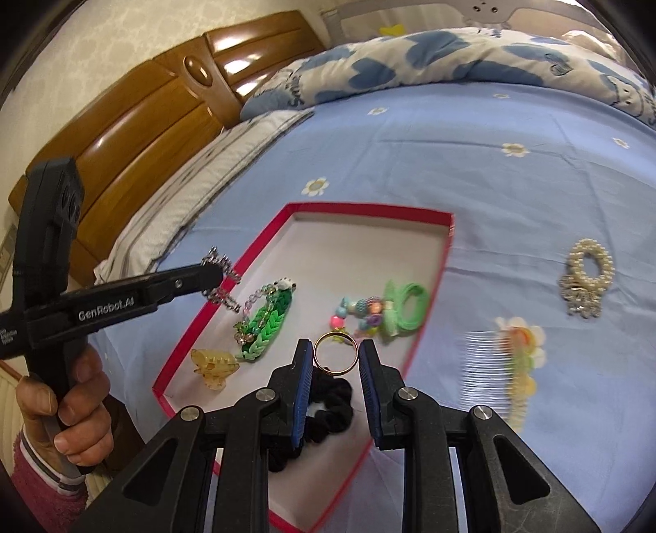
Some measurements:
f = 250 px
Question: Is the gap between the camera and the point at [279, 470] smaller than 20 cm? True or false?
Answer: True.

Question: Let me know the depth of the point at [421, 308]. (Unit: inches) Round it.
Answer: 8 in.

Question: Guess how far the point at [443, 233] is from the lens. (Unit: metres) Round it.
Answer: 0.23 m.

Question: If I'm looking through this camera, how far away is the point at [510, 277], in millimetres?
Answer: 182 mm.

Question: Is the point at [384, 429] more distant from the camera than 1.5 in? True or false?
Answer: True.

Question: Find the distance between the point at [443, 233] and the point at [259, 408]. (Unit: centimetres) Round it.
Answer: 23 cm.

